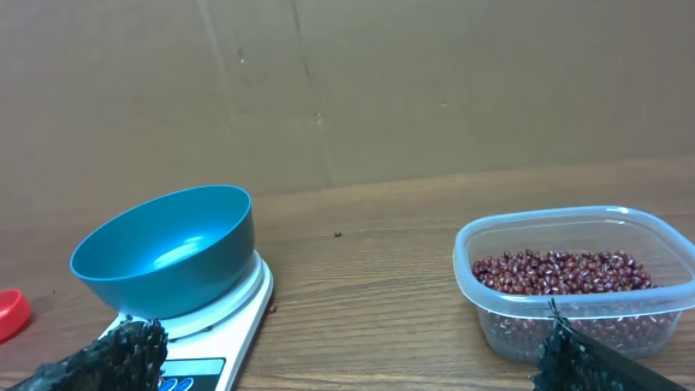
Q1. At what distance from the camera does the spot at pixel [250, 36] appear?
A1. 57.6 cm.

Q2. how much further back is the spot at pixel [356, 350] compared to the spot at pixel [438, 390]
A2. 4.8 cm, approximately.

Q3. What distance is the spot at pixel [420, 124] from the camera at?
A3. I'd estimate 58.6 cm.

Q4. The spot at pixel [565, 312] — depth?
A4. About 23.4 cm.

